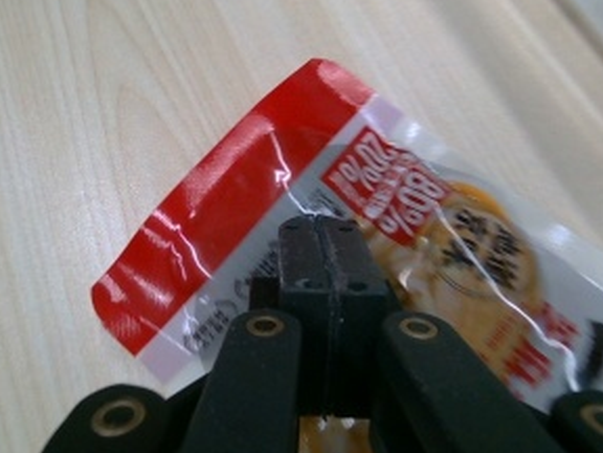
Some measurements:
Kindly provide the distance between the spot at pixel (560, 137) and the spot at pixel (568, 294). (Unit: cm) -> 5.4
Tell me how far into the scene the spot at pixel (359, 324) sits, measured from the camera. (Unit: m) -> 0.074
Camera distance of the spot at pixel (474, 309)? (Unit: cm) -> 9.5
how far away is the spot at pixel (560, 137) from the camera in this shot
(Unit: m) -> 0.129
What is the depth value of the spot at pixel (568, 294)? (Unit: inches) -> 3.7
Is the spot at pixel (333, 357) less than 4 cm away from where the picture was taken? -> no
